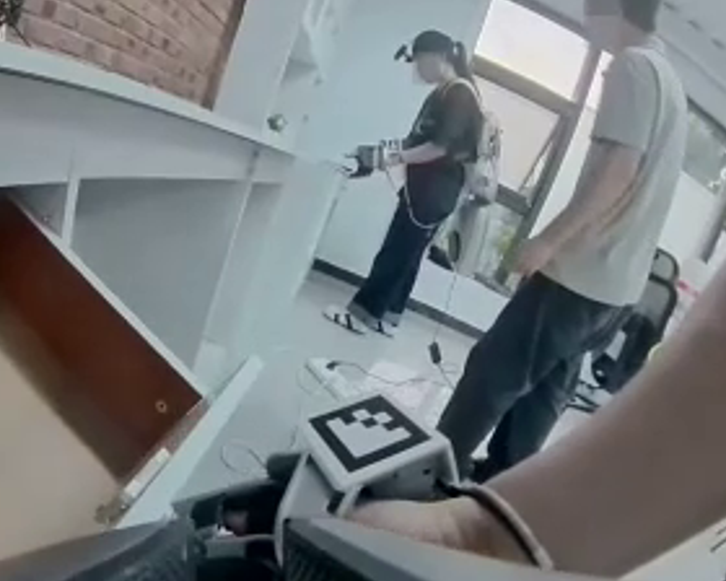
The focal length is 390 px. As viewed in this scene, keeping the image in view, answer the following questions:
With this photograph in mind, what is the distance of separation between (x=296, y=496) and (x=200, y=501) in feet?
0.201

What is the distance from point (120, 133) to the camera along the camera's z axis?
31.1 cm

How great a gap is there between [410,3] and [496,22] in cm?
76.4

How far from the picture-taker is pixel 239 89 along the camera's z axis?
1.513 metres

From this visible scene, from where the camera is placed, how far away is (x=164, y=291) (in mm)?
827

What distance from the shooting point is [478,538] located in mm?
163

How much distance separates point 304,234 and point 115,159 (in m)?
1.422

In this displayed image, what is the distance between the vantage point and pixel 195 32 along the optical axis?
4.087ft

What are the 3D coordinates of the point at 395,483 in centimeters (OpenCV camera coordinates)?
(2.0, 9.7, 19.1)

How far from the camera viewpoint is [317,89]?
7.584 feet

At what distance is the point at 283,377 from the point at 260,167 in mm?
881

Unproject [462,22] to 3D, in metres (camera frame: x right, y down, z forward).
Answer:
(0.793, -1.869, 2.613)

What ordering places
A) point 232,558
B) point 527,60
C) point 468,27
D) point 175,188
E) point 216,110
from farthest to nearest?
point 527,60, point 468,27, point 216,110, point 175,188, point 232,558

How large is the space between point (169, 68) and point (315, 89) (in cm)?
121.7

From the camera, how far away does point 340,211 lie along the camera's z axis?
2.897m

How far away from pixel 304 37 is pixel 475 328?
246.5 centimetres

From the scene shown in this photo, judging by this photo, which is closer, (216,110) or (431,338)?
(216,110)

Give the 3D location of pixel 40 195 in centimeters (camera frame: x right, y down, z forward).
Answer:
(-27.4, -9.2, 26.4)

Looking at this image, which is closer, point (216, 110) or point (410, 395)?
point (216, 110)

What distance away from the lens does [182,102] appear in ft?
0.969

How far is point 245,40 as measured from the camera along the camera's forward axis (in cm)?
145.7

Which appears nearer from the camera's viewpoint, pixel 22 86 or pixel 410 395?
pixel 22 86

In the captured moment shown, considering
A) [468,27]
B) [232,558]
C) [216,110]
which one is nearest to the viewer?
[232,558]
